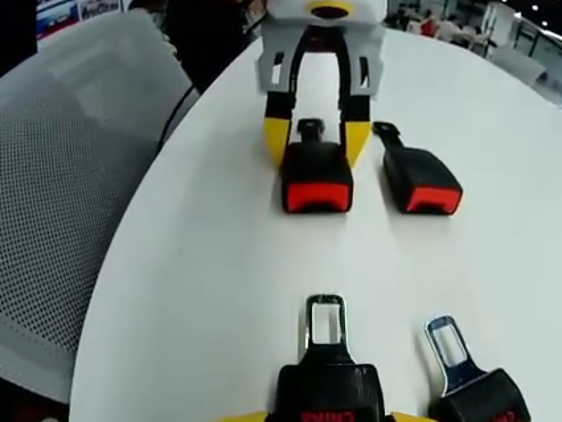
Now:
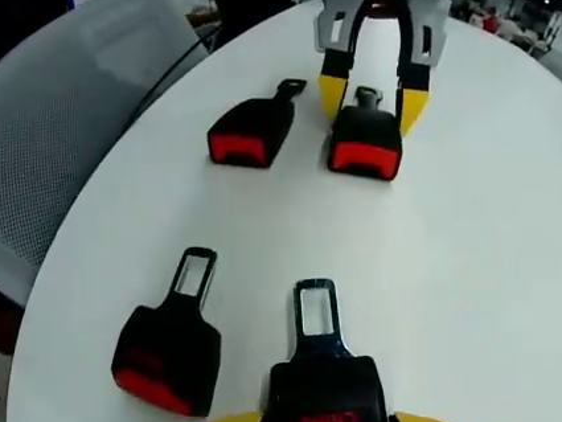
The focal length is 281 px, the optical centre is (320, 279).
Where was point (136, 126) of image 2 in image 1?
[153, 175]
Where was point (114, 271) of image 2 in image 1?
[200, 350]
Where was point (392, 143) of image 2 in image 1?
moved
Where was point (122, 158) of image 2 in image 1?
[150, 212]
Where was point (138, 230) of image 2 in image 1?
[215, 297]
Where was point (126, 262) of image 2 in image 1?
[214, 337]
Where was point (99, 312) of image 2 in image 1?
[197, 401]
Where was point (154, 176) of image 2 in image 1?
[207, 232]
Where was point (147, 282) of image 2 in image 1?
[254, 355]
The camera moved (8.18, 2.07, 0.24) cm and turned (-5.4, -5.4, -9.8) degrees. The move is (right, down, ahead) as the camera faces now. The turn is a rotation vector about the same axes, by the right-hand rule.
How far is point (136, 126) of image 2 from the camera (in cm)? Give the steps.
In image 1: (153, 175)
Lens distortion: too large to triangulate
Estimated depth ≈ 22.9 cm
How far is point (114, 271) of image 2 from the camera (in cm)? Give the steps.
In image 1: (200, 350)
Lens distortion: too large to triangulate
Estimated depth ≈ 15.5 cm
